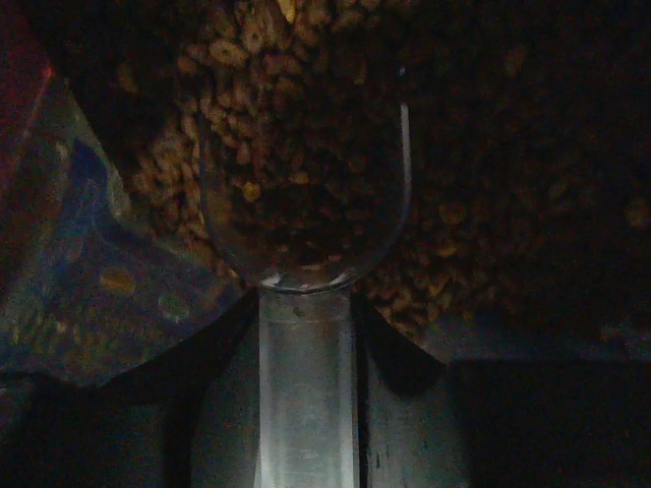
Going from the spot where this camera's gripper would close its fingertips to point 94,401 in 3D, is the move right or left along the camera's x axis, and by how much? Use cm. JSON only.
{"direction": "left", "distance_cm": 1.6}

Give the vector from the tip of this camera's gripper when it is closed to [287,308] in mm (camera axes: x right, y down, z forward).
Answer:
(-4, 0, -31)

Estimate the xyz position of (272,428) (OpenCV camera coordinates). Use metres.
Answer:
(-0.014, 0.049, 0.115)

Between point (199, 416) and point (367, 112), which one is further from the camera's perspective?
point (367, 112)

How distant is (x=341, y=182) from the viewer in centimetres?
12.0

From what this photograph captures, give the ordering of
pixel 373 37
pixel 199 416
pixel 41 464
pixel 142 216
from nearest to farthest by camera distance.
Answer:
pixel 41 464
pixel 199 416
pixel 373 37
pixel 142 216

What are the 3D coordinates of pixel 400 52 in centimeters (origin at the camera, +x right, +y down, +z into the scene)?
(1.9, -4.9, 11.0)

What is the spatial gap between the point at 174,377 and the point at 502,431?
0.181ft

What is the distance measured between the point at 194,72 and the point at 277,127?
0.085 feet

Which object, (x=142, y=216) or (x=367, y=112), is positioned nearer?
(x=367, y=112)

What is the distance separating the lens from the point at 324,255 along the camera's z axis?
0.120 meters

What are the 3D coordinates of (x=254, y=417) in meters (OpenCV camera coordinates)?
(-0.018, 0.044, 0.110)

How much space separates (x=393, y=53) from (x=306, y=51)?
22 mm

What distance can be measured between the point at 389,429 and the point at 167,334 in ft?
0.296

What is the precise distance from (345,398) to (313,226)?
0.154 feet

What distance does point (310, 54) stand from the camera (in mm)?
109

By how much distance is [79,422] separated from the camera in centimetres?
4.4

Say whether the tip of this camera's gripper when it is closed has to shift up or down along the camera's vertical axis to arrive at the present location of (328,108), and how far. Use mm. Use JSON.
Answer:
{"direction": "up", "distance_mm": 53}

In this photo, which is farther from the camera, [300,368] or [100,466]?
[300,368]

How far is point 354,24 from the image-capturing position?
0.350 feet

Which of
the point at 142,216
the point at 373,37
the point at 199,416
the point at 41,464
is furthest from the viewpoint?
the point at 142,216

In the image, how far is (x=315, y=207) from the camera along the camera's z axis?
0.122 metres

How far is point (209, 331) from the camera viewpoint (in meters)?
0.100

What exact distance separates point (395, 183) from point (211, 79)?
0.056 metres

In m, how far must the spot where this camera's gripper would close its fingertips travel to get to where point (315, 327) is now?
0.032

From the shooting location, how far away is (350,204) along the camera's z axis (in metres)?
0.121

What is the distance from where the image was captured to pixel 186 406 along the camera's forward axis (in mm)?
66
